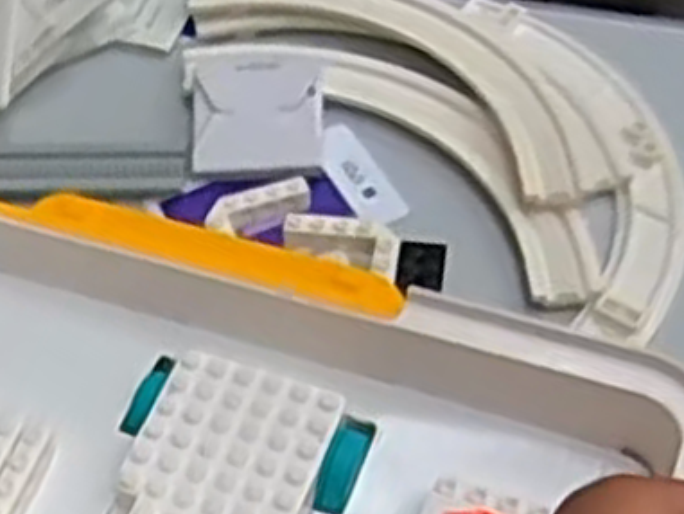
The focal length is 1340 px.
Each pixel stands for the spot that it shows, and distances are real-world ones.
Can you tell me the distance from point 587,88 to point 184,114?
0.153m

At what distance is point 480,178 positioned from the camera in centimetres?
49.0

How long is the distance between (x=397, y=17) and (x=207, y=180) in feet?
0.338

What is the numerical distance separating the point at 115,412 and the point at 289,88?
18.7 cm

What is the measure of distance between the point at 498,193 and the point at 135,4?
0.605 feet

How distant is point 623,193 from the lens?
0.487m

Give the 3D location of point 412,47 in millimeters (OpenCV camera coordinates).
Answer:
(26, -80, 530)

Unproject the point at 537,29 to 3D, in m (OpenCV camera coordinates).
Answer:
(0.076, -0.089, 0.545)

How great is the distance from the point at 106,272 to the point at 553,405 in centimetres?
13.0

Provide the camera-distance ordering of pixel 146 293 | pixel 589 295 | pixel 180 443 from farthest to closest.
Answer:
pixel 589 295 > pixel 146 293 > pixel 180 443

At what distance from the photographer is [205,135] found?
1.642ft

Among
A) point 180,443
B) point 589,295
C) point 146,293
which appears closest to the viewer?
point 180,443

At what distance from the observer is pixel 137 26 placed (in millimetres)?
553

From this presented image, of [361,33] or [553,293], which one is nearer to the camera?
[553,293]

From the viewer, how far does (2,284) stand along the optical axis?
389 millimetres

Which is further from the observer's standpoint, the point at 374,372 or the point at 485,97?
the point at 485,97

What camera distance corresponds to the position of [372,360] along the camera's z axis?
1.203 feet

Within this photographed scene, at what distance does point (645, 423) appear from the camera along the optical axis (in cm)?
34.3

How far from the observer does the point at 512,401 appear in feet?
1.172

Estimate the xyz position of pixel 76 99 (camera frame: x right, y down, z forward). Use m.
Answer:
(-0.104, -0.062, 0.527)

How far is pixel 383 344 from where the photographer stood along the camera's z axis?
36.2 centimetres

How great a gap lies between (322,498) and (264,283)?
0.061 metres

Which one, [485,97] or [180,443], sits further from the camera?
[485,97]
